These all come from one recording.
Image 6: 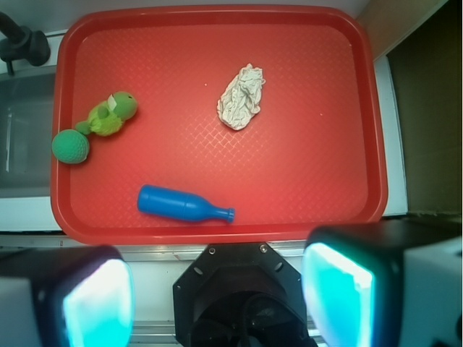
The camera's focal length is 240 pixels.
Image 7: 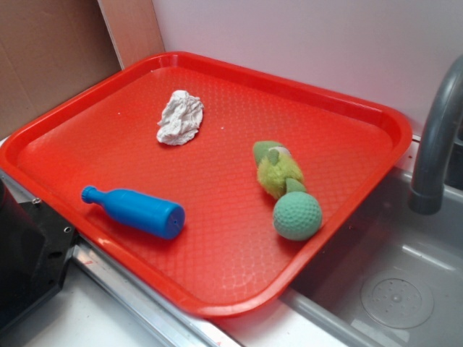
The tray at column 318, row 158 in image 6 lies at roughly 0.30 metres from the camera.
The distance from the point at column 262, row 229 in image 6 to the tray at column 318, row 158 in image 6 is 0.12 metres.
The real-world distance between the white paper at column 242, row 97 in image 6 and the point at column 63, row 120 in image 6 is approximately 0.23 metres.
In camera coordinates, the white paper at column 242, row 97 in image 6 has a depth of 0.30 metres.
